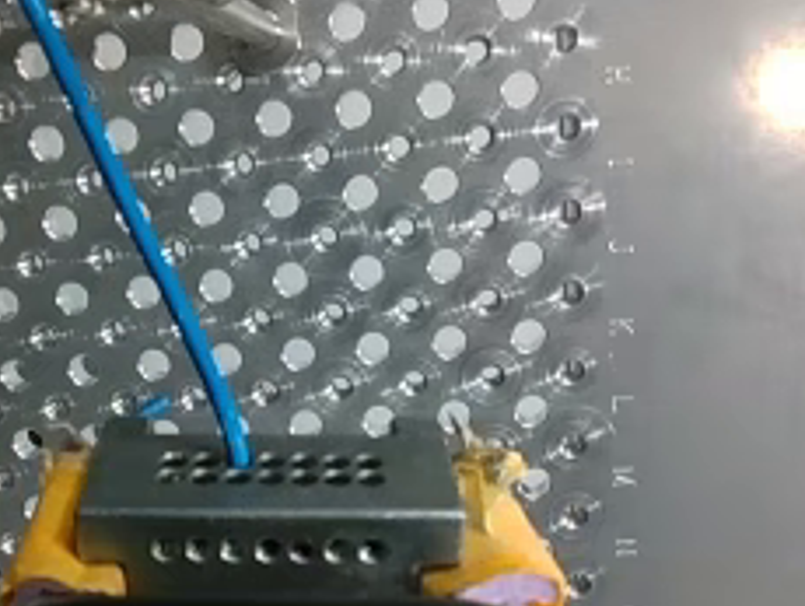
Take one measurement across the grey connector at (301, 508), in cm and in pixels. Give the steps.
Real size ≈ 4.4 cm
Edge pixels: (82, 506), (463, 511)
Size in the image = √((463 − 82)² + (511 − 506)²) = 381 px
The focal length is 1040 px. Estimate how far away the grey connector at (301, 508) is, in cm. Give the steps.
Depth = focal length × real size ÷ size in the image = 1040 × 4.4 ÷ 381 = 12.0 cm
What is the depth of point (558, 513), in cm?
28.8
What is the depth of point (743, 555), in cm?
28.4
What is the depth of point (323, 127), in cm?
26.7
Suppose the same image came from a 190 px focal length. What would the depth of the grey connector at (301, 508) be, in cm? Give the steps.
Depth = focal length × real size ÷ size in the image = 190 × 4.4 ÷ 381 = 2.2 cm
